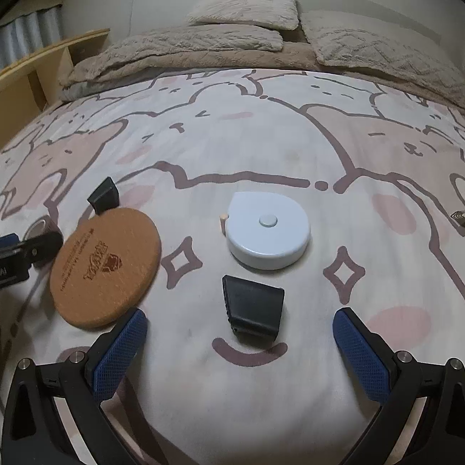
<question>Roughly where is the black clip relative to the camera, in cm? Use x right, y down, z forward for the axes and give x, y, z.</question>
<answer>(0.5, 2.7, 9.3)</answer>
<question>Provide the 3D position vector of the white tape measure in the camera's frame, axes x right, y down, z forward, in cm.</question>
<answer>(1.5, -1.0, 12.6)</answer>
